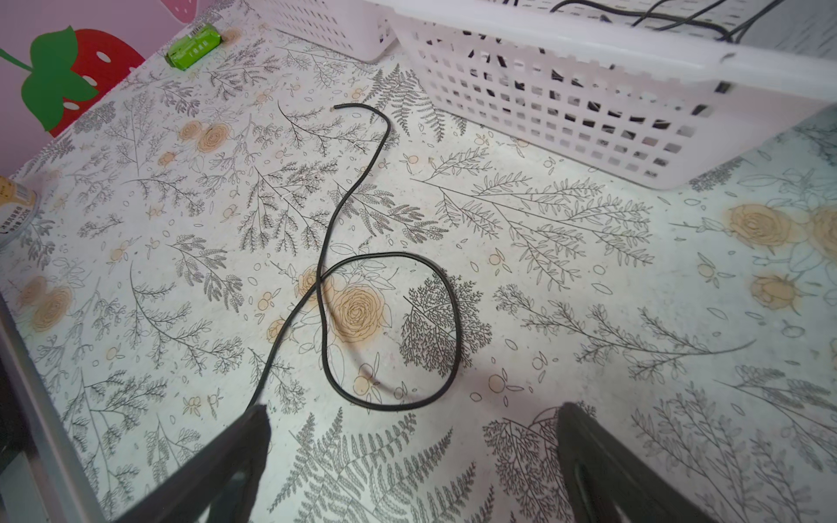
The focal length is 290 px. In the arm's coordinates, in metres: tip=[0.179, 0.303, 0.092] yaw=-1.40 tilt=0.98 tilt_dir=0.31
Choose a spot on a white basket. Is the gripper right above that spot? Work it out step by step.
White basket: at (649, 104)
Where the gripper would land: (440, 422)
Gap right in the picture: about 0.112 m
Gap up in the picture: about 0.119 m
Picture right, in the arm's axes = (cos(yaw), sin(yaw)) = (cos(-1.40), sin(-1.40)) = (0.170, -0.985)
Picture up, in the arm's axes = (-sin(yaw), cos(yaw)) = (0.985, 0.170)
Move = gap right * picture right + gap up * picture up = 0.112 * (0.170, -0.985) + 0.119 * (0.985, 0.170) = (0.136, -0.090) m
Goal = tip + move = (0.179, 0.303) + (0.136, -0.090) = (0.315, 0.213) m
Distance to move = sqrt(0.136^2 + (-0.090)^2) = 0.163 m
Lined up (within 0.02 m)? 0.163 >= 0.02, so no
